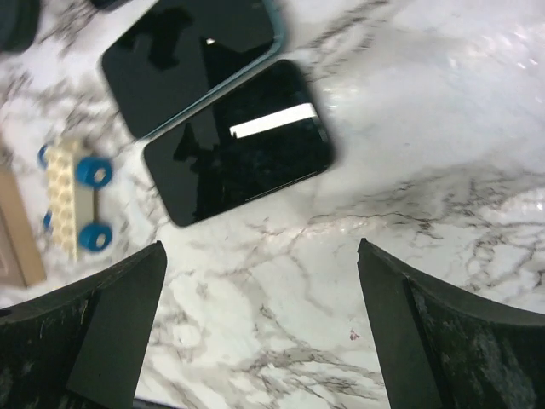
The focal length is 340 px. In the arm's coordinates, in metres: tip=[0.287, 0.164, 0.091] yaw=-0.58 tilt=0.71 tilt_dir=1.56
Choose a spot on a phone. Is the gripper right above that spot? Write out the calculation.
Phone: at (260, 140)
Where the gripper would land: (318, 203)
Offset right in the image ≈ -0.036 m
Offset up in the image ≈ 0.041 m
Image right, in the arm's axes = (cos(yaw), sin(yaw)) = (cos(-0.58), sin(-0.58)) = (0.836, -0.548)
Image up, in the arm's axes = (-sin(yaw), cos(yaw)) = (0.548, 0.836)
Move = offset right * image right + offset up * image up = -0.036 * (0.836, -0.548) + 0.041 * (0.548, 0.836) = (-0.008, 0.054) m
New position = tip + move = (0.287, 0.164) + (-0.008, 0.054) = (0.279, 0.218) m
Distance to move = sqrt((-0.008)^2 + 0.054^2) = 0.055 m
Lined up (within 0.02 m)? 0.055 >= 0.02, so no
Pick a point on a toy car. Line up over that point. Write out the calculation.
Toy car: at (74, 174)
Where the gripper would land: (318, 203)
Offset right in the image ≈ -0.201 m
Offset up in the image ≈ 0.012 m
Image right, in the arm's axes = (cos(yaw), sin(yaw)) = (cos(-0.58), sin(-0.58)) = (0.836, -0.548)
Image up, in the arm's axes = (-sin(yaw), cos(yaw)) = (0.548, 0.836)
Move = offset right * image right + offset up * image up = -0.201 * (0.836, -0.548) + 0.012 * (0.548, 0.836) = (-0.161, 0.120) m
New position = tip + move = (0.287, 0.164) + (-0.161, 0.120) = (0.126, 0.284) m
Distance to move = sqrt((-0.161)^2 + 0.120^2) = 0.201 m
Already lined up (within 0.02 m)? 0.201 >= 0.02, so no
